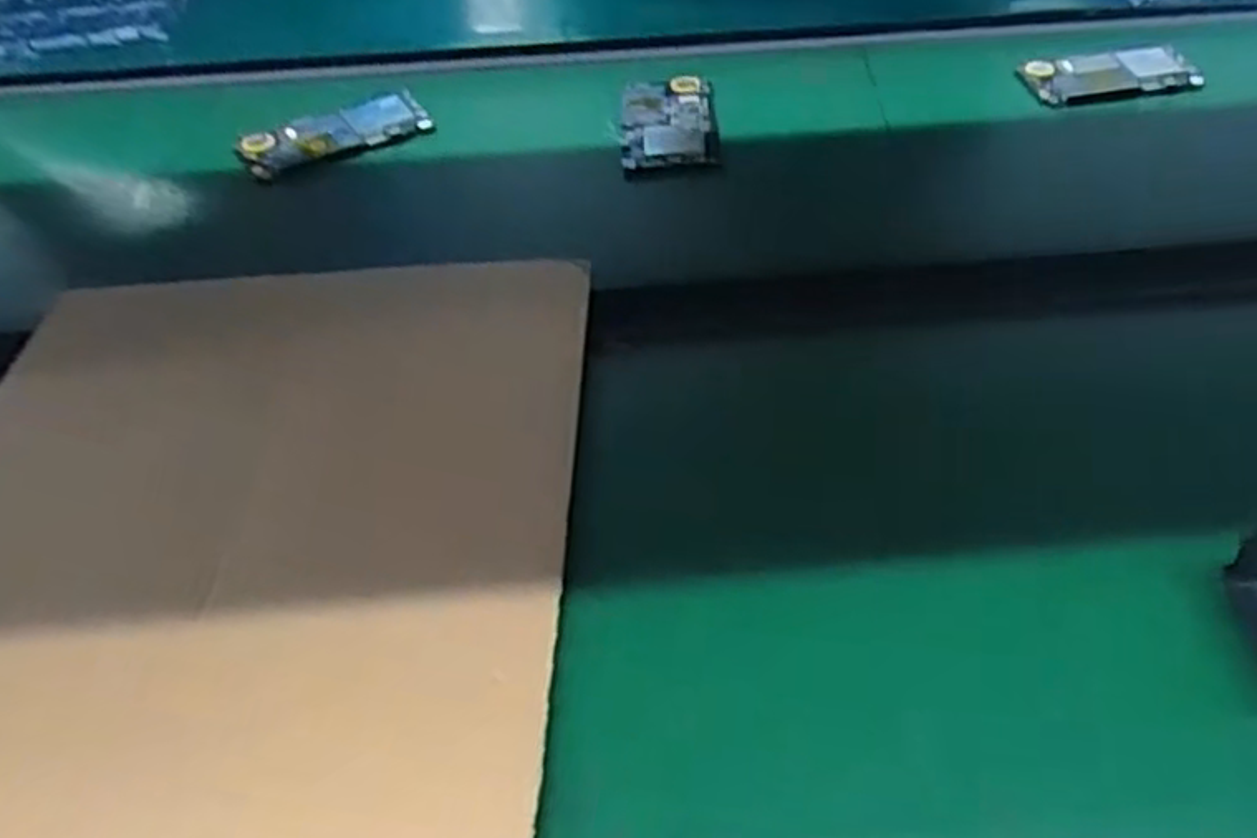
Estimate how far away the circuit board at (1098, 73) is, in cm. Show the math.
Edges: (1026, 88), (1197, 68)
Physical size ~ 12.6 cm
Size in the image = sqrt((1197 - 1026)**2 + (88 - 68)**2) = 172 px
Focal length ~ 1030 px
Depth = focal length * physical size / size in the image = 1030 * 12.6 / 172 = 75.5 cm
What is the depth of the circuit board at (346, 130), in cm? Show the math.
Edges: (243, 163), (425, 109)
Physical size ~ 13.1 cm
Size in the image = sqrt((425 - 243)**2 + (163 - 109)**2) = 190 px
Depth = focal length * physical size / size in the image = 1030 * 13.1 / 190 = 71.0 cm
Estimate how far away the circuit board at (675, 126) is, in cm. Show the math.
Edges: (670, 78), (670, 170)
Physical size ~ 6.4 cm
Size in the image = 170 - 78 = 92 px
Depth = focal length * physical size / size in the image = 1030 * 6.4 / 92 = 71.7 cm
